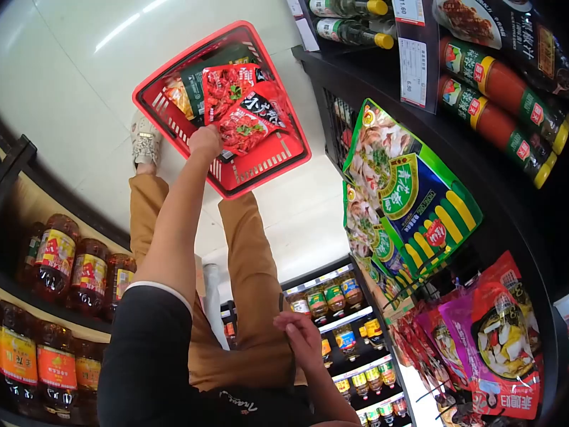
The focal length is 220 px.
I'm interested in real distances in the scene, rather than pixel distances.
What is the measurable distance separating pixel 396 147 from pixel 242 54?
40.8cm

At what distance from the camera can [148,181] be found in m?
0.532

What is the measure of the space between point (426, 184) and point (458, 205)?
55mm

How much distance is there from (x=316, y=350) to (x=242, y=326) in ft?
0.862

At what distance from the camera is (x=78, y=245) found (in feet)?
1.771

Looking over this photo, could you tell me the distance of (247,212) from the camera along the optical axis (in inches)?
29.15

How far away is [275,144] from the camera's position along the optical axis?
0.660m

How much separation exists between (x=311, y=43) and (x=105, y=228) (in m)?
0.972

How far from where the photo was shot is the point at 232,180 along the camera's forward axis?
2.176 feet

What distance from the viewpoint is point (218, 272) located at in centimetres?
125.7

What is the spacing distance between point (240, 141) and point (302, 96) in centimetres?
29.5

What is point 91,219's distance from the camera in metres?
0.614

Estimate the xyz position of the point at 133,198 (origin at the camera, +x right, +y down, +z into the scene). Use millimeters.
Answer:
(-434, -44, 524)

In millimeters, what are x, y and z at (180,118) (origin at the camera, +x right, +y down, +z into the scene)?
(-259, -242, 476)

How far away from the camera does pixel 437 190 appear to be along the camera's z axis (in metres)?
0.237

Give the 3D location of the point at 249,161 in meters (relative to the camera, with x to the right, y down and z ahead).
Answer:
(-0.107, -0.162, 0.662)

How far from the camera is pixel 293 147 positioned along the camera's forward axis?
627 millimetres
